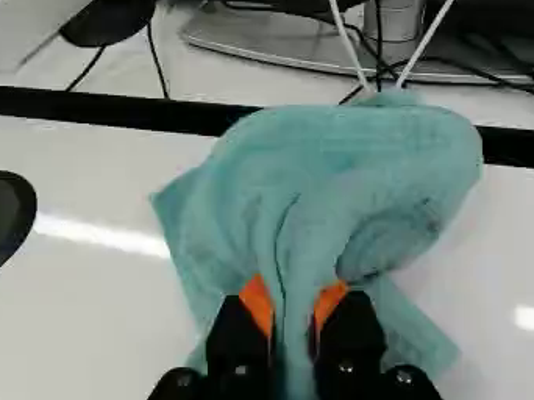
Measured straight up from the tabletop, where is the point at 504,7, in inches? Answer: 1.3
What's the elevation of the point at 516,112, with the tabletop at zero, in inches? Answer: 0.0
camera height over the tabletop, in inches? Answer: 8.0
